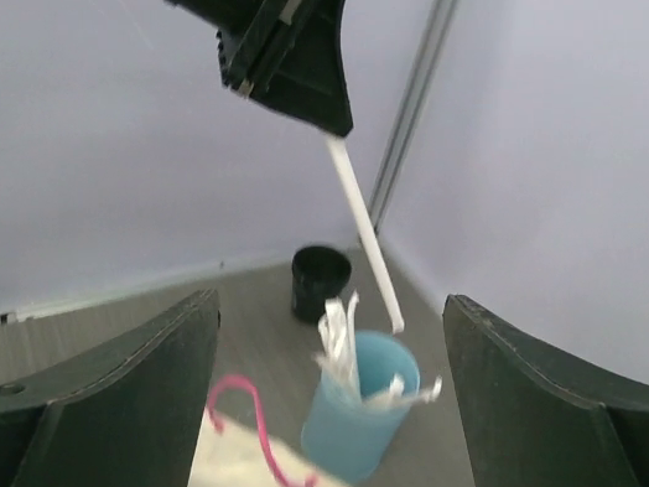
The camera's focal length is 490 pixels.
Input: Give me the range from the camera to the white stick seen at (361, 229).
Output: 15.0 inches
Input: From where the camera sits, does the surface at (328, 191) lie nearer than the surface at (627, 278)? (yes/no)
Output: No
Input: Measure how far the white stick seen at (361, 229) and the surface at (328, 191) are from each other.
Output: 20.5 inches
Input: Between the surface at (546, 341) and the surface at (204, 346), which is further from where the shot was taken?
Output: The surface at (546, 341)
Input: depth of the surface at (43, 98)
Output: 22.4 inches
Input: Tell me which of the surface at (546, 469) and the surface at (550, 94) is more distant from the lens.
Output: The surface at (550, 94)
